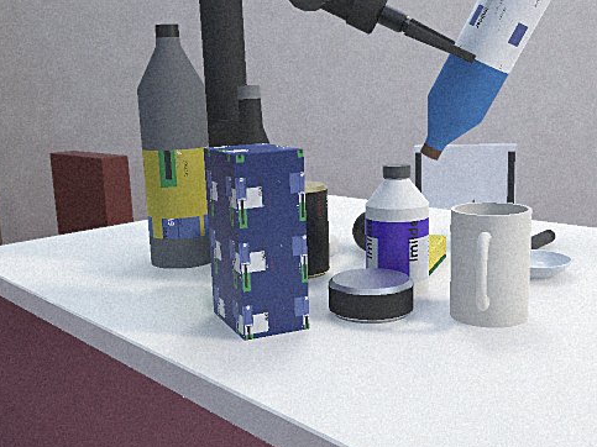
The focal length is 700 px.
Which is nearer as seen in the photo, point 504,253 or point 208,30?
point 504,253

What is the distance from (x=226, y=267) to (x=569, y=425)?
32.8 centimetres

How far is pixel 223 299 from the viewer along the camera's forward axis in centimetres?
68.6

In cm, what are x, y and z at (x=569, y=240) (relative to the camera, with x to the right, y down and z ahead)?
(37.8, 2.4, 99.1)

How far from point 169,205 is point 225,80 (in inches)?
8.15

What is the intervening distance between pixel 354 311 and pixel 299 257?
3.10 inches

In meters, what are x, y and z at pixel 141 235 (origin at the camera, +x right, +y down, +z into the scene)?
(-0.257, 0.019, 1.132)

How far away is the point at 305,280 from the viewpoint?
656 mm

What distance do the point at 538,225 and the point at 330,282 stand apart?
0.521 m

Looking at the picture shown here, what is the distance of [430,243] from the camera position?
0.866 meters

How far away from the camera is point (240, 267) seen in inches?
24.65

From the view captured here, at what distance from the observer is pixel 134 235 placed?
113.4 centimetres

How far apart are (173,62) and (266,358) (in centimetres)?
44.3

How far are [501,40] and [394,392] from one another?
0.614 meters

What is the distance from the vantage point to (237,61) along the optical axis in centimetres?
98.2

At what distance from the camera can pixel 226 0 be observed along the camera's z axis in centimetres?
96.0

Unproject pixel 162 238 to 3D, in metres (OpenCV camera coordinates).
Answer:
(-0.178, 0.020, 0.905)

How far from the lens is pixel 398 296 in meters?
0.673

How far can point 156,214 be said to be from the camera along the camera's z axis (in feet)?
2.961
